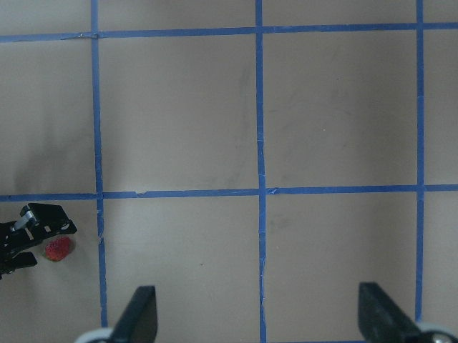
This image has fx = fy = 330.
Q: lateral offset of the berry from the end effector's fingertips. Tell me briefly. 261mm to the left, roughly.
